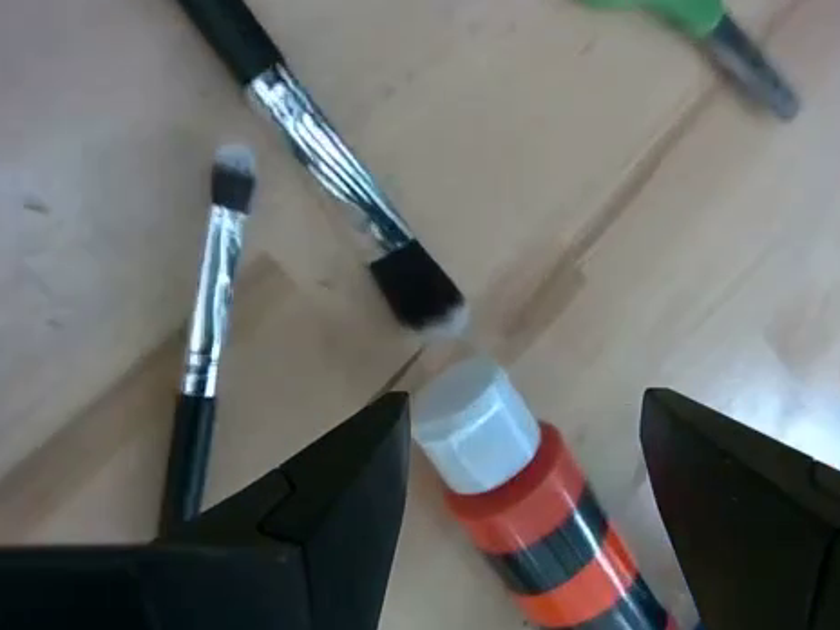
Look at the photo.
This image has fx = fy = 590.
Find a red-orange paint bottle. Give the pixel, then the depth in m.
[505, 498], 0.13 m
